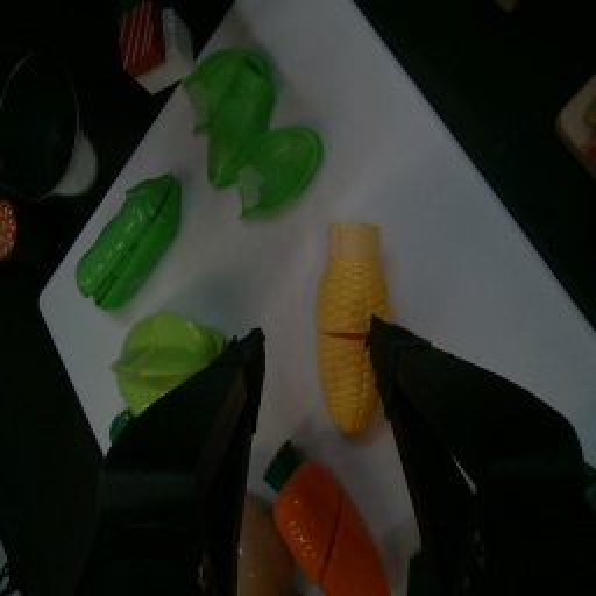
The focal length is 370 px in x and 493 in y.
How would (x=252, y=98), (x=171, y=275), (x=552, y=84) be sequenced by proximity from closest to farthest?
(x=552, y=84)
(x=252, y=98)
(x=171, y=275)

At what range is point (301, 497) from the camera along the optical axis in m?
0.183

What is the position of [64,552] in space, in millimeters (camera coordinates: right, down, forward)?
(-173, 142, 266)

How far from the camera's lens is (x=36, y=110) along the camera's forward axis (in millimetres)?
257

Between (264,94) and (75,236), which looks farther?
(75,236)

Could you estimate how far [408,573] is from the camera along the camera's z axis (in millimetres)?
185

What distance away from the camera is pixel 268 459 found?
8.40 inches

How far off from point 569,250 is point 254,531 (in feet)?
0.609

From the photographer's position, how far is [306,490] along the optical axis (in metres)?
0.184

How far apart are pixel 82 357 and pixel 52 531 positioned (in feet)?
0.336

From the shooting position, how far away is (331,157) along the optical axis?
0.207 metres

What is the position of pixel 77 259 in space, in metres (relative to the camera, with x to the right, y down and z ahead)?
(-0.165, -0.020, 0.270)

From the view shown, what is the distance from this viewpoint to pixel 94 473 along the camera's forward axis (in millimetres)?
259

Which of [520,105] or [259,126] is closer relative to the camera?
[520,105]

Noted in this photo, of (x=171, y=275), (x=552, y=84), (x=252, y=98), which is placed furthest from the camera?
(x=171, y=275)

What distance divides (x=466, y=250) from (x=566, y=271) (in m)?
0.044

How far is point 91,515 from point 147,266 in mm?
144

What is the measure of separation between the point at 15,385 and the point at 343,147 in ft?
0.951

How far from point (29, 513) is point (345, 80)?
0.328m

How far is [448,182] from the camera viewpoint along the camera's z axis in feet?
0.613

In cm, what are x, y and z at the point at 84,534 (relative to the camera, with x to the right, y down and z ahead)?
(-15.5, 12.8, 26.0)

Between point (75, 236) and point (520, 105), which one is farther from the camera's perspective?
point (75, 236)

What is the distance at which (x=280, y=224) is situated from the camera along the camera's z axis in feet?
0.708
